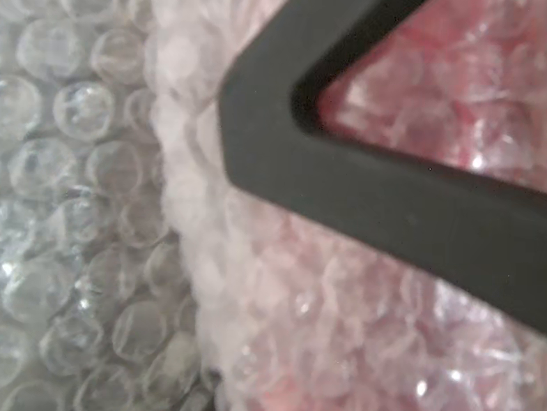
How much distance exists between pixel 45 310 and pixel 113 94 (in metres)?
0.038

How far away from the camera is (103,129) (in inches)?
3.90

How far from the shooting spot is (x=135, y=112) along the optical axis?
0.100m

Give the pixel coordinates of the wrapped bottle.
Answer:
(371, 359)

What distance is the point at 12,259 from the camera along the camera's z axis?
0.100m

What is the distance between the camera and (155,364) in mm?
108

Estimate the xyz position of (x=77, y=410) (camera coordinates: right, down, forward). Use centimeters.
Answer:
(-3.3, 3.4, 10.6)

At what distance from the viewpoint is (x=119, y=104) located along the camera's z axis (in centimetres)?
9.9

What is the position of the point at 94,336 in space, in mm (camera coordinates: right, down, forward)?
(-31, 22, 104)

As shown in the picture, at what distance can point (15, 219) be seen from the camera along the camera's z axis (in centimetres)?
9.9

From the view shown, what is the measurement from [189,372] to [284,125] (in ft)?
0.209

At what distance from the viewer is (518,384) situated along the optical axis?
6.4 centimetres

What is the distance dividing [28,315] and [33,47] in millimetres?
45

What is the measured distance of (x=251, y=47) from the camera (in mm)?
65
